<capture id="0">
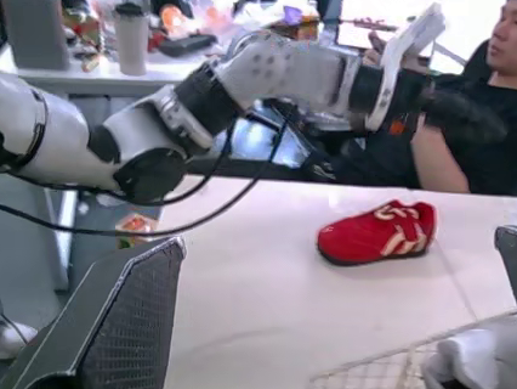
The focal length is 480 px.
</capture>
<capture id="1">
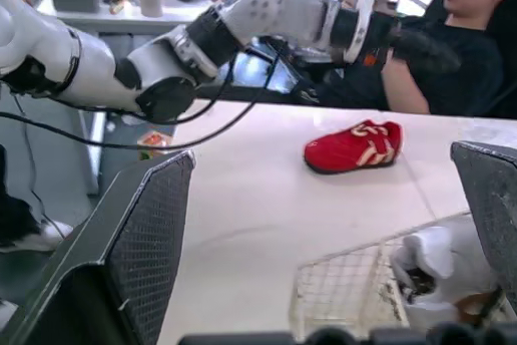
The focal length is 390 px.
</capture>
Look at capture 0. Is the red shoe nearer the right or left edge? right
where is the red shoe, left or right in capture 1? right
